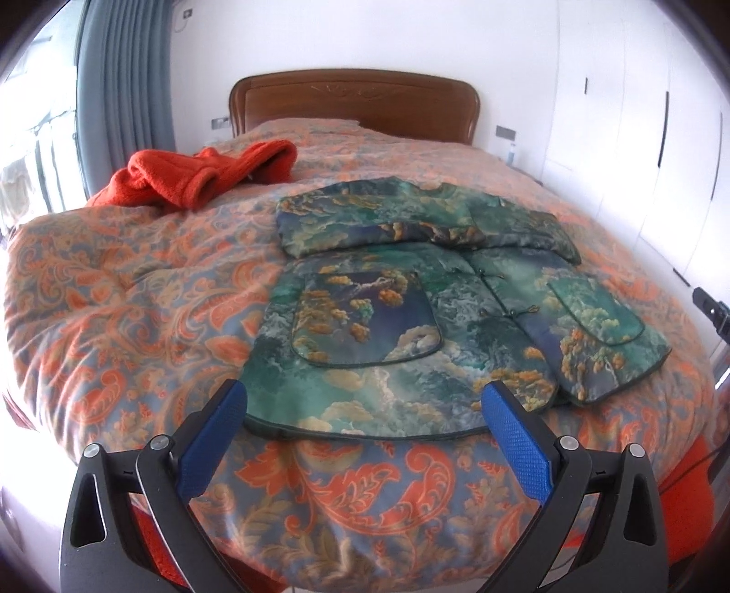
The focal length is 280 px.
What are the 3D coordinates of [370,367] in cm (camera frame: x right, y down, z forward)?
(0.5, 5.0, 21.4)

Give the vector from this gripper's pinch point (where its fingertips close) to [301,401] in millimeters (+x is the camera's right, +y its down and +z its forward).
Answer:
(-44, 37, 61)

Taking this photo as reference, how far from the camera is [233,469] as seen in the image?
161 millimetres

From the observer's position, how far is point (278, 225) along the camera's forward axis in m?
0.418

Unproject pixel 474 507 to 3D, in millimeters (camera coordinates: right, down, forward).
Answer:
(80, 148, 152)

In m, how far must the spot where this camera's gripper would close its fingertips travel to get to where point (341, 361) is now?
0.090

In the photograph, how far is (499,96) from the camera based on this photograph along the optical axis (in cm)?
148.1

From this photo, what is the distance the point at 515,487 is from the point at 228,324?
1.002 ft

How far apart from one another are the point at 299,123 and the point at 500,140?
1.492 metres

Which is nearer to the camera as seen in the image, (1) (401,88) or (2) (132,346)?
(2) (132,346)

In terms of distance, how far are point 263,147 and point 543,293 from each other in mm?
723

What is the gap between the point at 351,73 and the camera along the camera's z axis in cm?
146.3

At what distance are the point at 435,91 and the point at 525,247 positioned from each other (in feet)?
5.859

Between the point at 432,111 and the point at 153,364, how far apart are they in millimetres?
2108

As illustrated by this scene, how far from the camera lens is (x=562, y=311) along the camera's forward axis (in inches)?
10.64

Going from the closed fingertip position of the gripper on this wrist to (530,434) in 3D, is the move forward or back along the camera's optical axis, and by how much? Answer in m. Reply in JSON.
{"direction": "back", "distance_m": 0.065}

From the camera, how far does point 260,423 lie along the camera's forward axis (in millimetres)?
178

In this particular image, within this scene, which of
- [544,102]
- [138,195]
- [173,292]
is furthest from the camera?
[544,102]

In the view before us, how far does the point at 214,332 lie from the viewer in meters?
0.262

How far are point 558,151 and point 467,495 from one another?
7.890ft

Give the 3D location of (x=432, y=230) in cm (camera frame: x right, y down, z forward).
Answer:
(10.3, -10.7, 40.0)

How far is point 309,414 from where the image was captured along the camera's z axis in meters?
0.184

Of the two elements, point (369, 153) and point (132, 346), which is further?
point (369, 153)

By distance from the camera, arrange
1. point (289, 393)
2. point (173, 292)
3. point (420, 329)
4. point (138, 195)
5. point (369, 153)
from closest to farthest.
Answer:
point (289, 393)
point (420, 329)
point (173, 292)
point (138, 195)
point (369, 153)

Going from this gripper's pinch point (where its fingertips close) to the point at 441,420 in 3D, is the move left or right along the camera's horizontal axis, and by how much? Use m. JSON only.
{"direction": "right", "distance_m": 0.055}

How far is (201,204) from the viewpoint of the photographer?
1.745 feet
